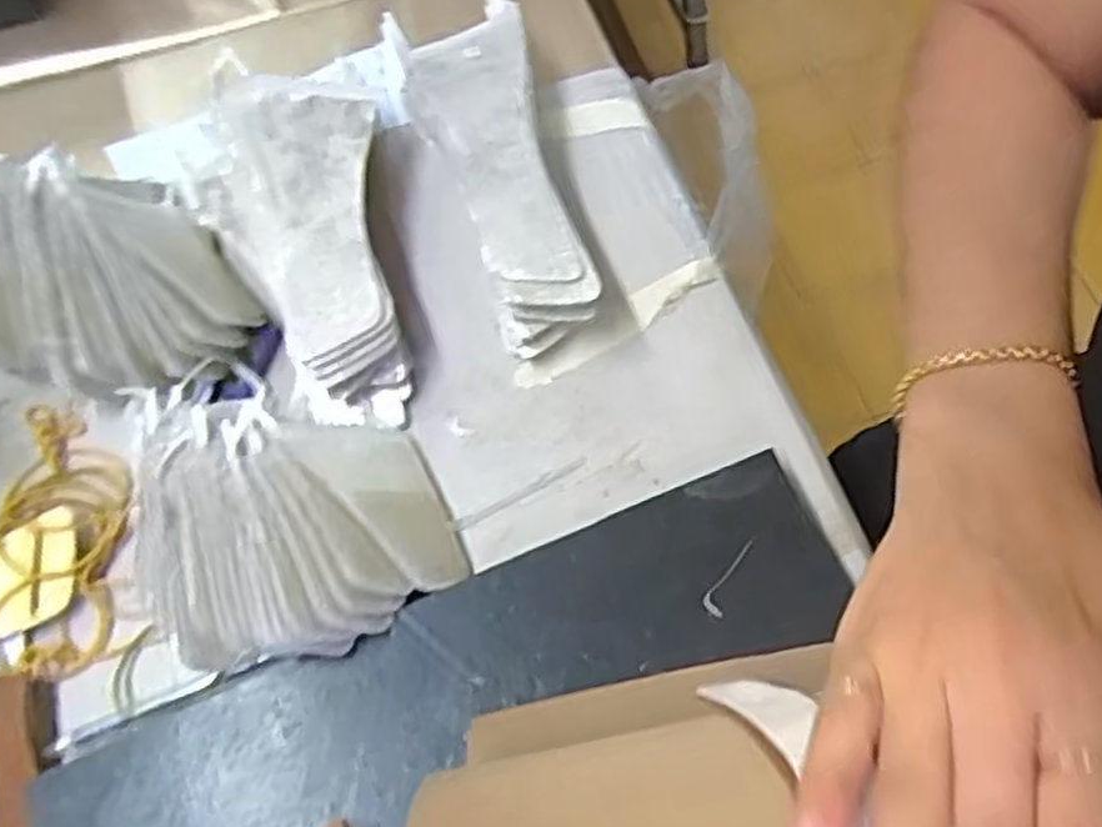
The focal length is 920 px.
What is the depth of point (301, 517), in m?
0.345
